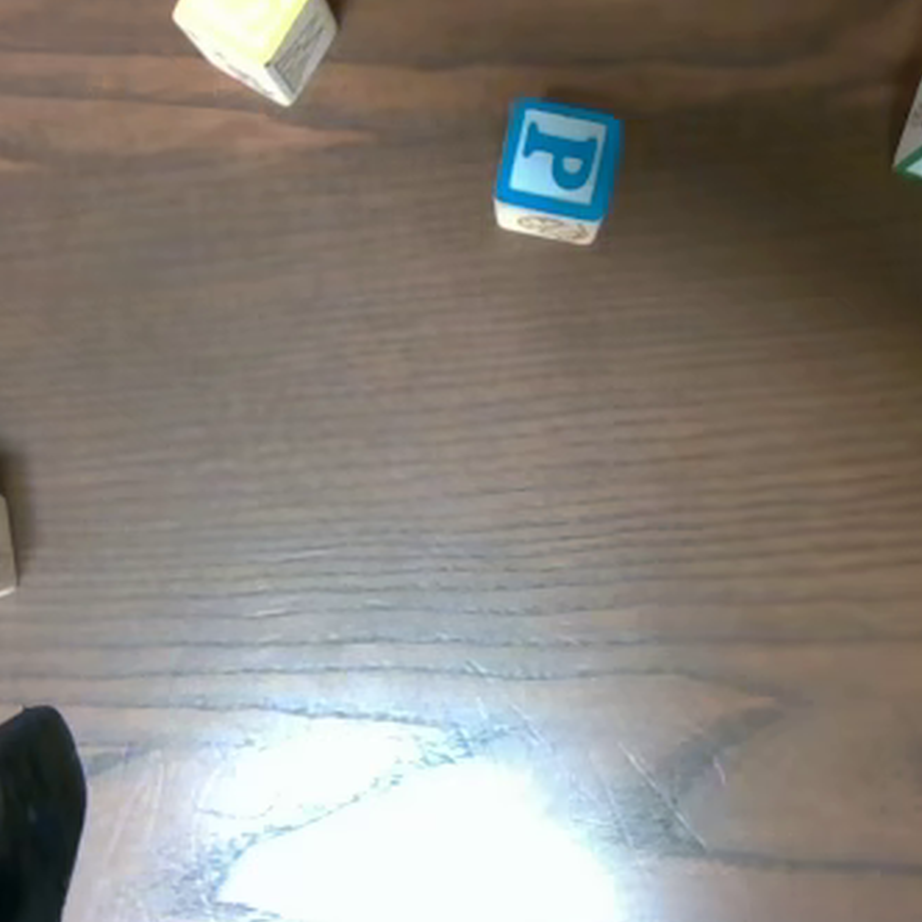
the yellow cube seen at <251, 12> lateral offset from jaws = 74 mm to the left
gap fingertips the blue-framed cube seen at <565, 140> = 189 mm
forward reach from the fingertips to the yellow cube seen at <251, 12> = 198 mm
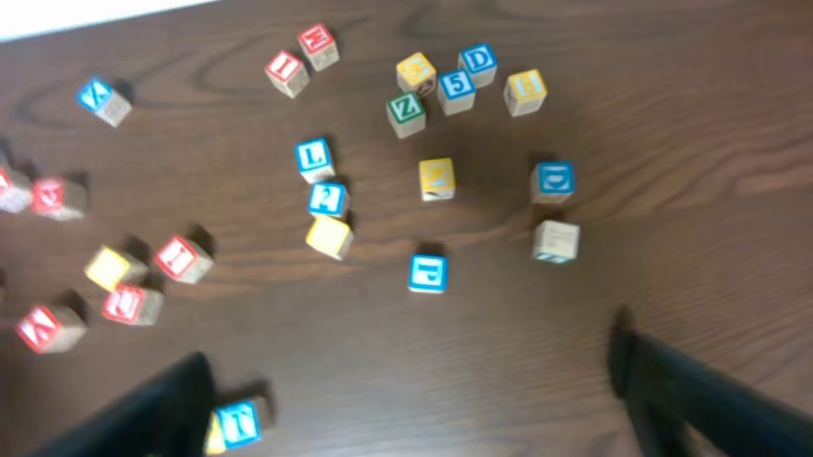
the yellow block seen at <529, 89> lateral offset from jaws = 122 mm to the right
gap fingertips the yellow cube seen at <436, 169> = 306 mm
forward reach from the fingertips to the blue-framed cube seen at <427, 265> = 244 mm
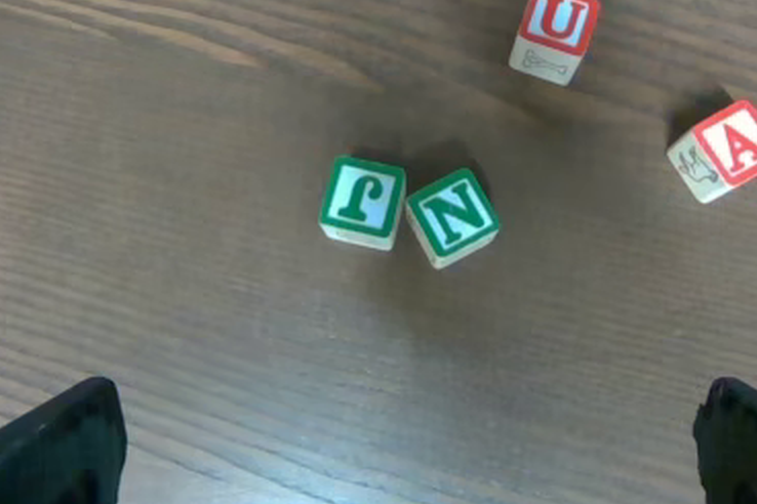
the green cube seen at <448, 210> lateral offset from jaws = 18 mm to the right
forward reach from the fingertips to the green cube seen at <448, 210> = 166 mm
